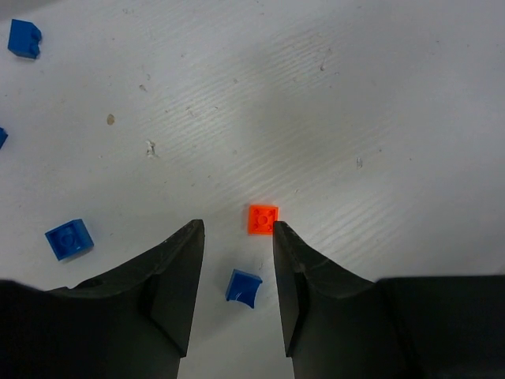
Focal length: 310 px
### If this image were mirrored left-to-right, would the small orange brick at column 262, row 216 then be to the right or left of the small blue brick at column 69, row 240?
left

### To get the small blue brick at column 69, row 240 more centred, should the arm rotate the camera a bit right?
no

